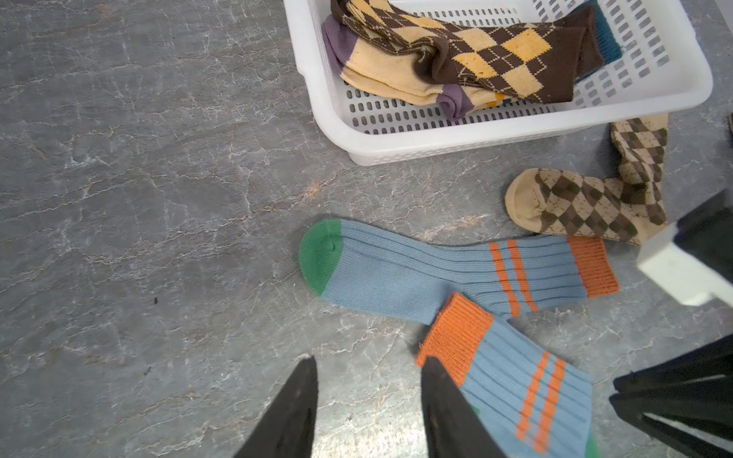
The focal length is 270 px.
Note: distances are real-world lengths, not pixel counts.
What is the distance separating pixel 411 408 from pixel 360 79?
303mm

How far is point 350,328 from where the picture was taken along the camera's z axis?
0.806 feet

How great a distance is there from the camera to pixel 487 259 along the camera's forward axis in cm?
28.0

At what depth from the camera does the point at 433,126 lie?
0.306 meters

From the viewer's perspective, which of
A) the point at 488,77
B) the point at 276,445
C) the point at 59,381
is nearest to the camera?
the point at 276,445

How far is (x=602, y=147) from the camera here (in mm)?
338

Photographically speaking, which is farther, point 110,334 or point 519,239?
point 519,239

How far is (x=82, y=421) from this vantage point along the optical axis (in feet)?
0.665

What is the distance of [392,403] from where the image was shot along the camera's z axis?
23.8 cm

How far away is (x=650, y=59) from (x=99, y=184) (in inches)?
20.76

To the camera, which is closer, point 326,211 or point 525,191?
point 326,211

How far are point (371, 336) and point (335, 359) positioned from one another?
3.6 centimetres

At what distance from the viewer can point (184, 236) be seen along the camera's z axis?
240 mm

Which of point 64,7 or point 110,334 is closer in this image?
point 110,334

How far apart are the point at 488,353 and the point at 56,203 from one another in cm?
40.5

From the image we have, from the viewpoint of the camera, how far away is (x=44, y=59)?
25.3 cm

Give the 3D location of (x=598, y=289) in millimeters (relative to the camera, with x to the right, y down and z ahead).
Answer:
(247, 59, 291)

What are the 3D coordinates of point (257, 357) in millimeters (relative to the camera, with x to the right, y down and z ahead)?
(-92, 101, 229)

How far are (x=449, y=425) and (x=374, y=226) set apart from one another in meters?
0.208

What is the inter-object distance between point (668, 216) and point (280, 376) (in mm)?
468

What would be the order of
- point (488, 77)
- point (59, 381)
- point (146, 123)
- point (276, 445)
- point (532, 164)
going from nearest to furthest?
point (276, 445) → point (59, 381) → point (146, 123) → point (488, 77) → point (532, 164)

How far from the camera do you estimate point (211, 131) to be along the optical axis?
0.866 feet

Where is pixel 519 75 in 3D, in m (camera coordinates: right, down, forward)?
(0.168, -0.159, 0.295)
